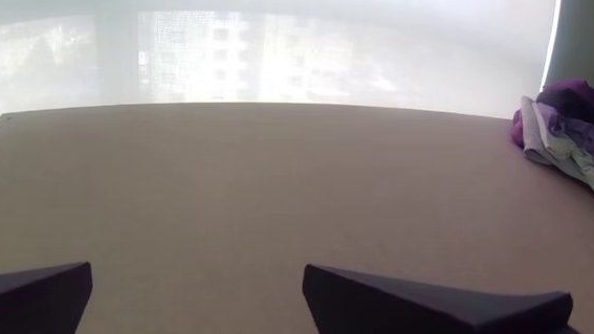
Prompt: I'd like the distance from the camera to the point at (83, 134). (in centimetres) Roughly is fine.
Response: The depth is 41 cm.

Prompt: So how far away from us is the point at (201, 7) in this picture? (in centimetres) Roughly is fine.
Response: The camera is 60 cm from the point at (201, 7).

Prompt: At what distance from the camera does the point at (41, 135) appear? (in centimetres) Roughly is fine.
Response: About 39 cm from the camera.

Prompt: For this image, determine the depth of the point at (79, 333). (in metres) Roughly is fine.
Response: Estimated at 0.18 m.

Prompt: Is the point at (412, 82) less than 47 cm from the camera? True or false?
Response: False.

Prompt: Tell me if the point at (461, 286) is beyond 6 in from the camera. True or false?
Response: True.

